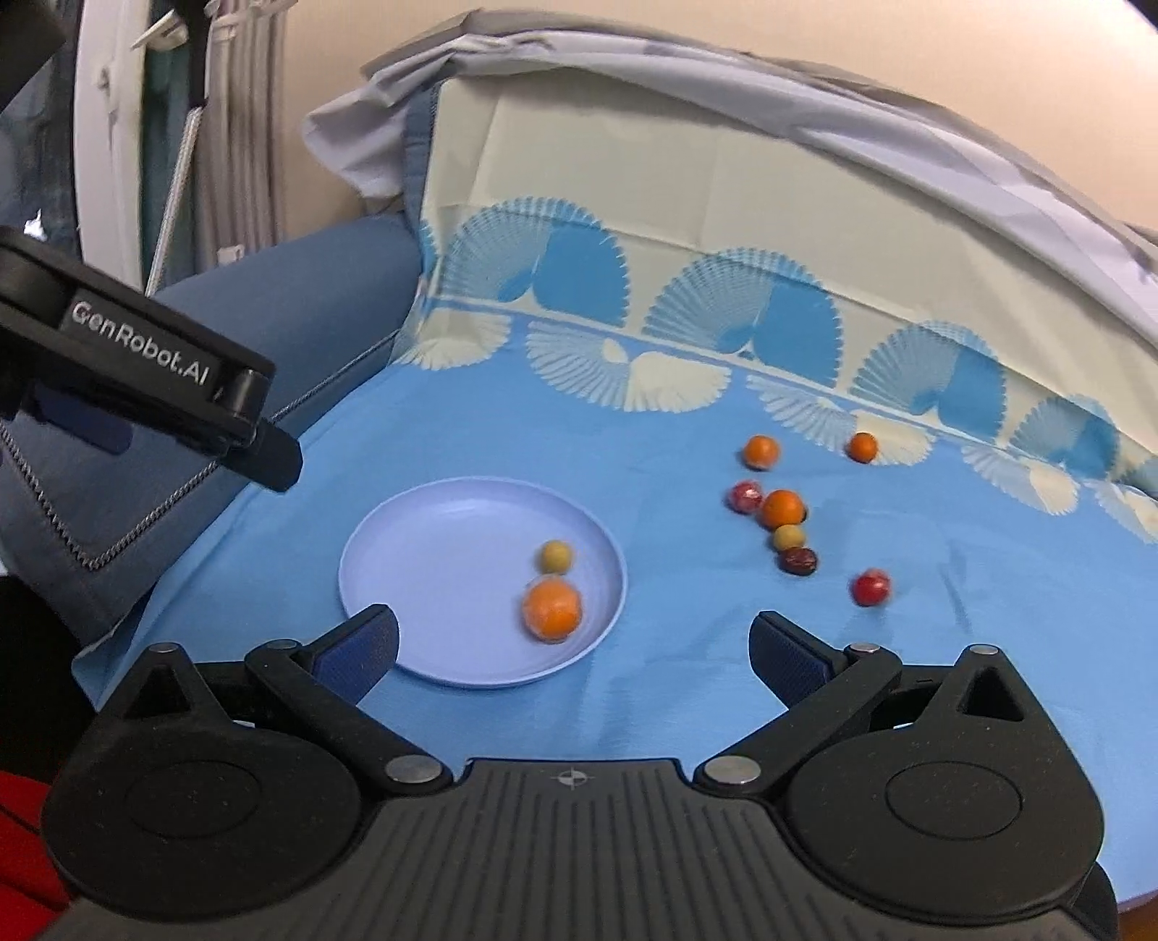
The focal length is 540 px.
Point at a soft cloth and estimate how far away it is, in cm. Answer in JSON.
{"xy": [651, 695], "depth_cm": 31.5}
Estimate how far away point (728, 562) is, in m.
0.42
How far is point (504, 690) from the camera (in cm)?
31.0
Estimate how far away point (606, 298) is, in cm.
69.2
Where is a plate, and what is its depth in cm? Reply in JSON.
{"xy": [406, 549], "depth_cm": 39.0}
